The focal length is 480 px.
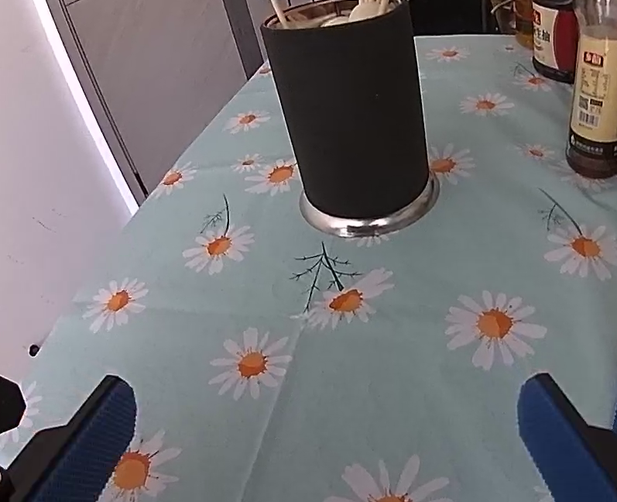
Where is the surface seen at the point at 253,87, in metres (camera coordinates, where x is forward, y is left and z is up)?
(0.674, 0.083, 0.242)

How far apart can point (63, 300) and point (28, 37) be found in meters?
0.956

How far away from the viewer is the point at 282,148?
1.645ft

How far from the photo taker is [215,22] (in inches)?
50.44

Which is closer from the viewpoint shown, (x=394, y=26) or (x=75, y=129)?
(x=394, y=26)

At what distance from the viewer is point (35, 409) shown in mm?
304

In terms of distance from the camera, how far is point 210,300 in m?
0.351

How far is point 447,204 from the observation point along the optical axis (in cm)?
37.0

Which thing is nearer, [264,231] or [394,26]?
[394,26]

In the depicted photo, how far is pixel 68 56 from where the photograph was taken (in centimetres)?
145.7

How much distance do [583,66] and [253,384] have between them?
13.21 inches

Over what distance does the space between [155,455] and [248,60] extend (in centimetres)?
129.6

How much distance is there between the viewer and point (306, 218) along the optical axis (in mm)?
396

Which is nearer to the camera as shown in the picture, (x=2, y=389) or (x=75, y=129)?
(x=2, y=389)

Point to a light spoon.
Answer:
(365, 7)

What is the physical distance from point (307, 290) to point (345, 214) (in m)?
0.071

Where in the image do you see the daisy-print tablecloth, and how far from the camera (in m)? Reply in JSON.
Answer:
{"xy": [329, 355], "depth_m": 0.288}

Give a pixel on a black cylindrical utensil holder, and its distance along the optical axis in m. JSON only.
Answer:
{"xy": [356, 118], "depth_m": 0.310}

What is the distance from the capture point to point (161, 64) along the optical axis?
142.5 cm

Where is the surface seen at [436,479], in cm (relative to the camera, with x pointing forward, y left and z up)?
(21.3, -6.3, -11.5)
